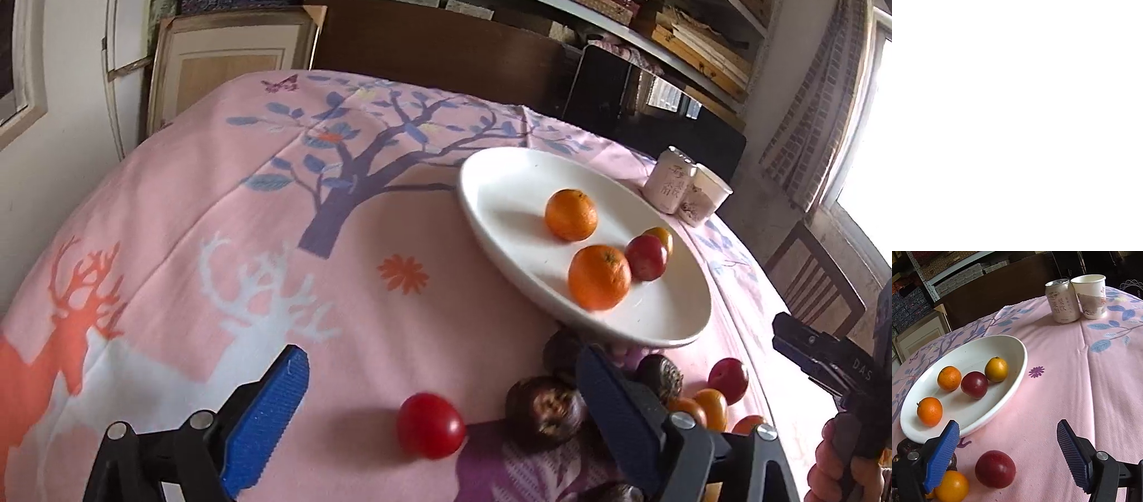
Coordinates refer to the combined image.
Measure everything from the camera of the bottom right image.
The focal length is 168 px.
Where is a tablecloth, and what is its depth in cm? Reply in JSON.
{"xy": [1130, 384], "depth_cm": 16.2}
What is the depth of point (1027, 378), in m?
0.255
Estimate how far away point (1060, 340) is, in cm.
29.6
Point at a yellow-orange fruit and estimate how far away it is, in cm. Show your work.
Position in the image: (996, 369)
Edges: (987, 379), (1005, 361)
Span in the image = √((1005 − 987)² + (379 − 361)²) = 25 px
Actual span ≈ 3.8 cm
Depth = focal length × actual span ÷ span in the image = 168 × 3.8 ÷ 25 = 25.5 cm
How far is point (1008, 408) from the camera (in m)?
0.226
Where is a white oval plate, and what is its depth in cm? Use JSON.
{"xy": [980, 354], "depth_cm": 35.8}
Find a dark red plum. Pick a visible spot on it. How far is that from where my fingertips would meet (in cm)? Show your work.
Where the fingertips would meet: pixel (1010, 425), depth ≈ 12.9 cm
Dark red plum: pixel (974, 384), depth ≈ 23.5 cm
Ahead = object depth − fingertip depth = 23.5 − 12.9 = 10.6 cm
Right of the fingertips ≈ -5.0 cm
Down from the fingertips ≈ -2.9 cm
Straight-line distance = √(ahead² + right² + down²) = √(10.6² + (-5.0)² + (-2.9)²) = 12.1 cm
